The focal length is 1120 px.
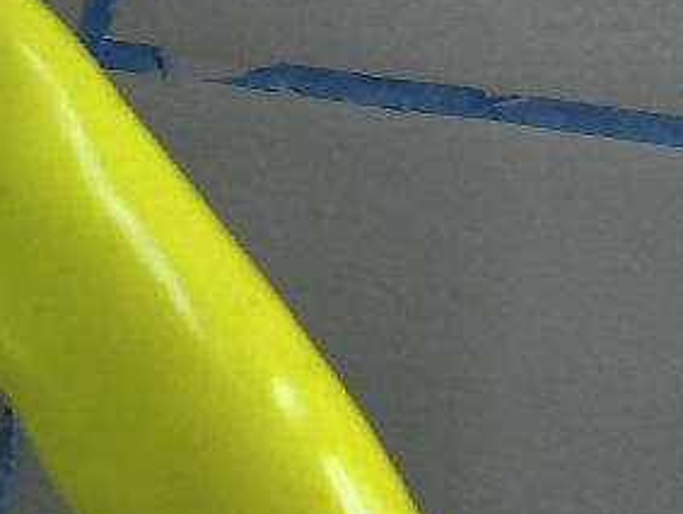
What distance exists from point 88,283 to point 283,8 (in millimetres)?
253

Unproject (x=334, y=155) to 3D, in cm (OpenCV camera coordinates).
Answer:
(-0.2, -3.1, 34.5)

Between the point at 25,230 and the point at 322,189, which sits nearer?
the point at 25,230

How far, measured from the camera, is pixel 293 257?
33.7 centimetres

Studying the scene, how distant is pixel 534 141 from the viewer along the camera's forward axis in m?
0.350

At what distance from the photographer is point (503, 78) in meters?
0.354

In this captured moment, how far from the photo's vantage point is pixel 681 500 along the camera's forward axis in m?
0.328

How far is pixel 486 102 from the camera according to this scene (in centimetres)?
35.2

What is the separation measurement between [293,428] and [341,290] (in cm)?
22.1

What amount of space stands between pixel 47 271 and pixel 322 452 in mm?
34

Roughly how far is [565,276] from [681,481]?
0.217 feet

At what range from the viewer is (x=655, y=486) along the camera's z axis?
328 mm

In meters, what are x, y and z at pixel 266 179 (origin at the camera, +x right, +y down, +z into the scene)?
(-0.023, -0.024, 0.342)

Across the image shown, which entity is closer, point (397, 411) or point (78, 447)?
point (78, 447)

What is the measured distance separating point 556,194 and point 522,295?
0.110 feet

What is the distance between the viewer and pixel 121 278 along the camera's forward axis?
4.60 inches

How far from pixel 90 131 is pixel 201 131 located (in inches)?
8.78

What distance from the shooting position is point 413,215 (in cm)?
34.2

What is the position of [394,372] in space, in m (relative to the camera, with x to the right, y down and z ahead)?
(0.015, 0.034, 0.331)

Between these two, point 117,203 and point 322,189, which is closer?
point 117,203

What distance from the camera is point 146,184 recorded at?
124 millimetres
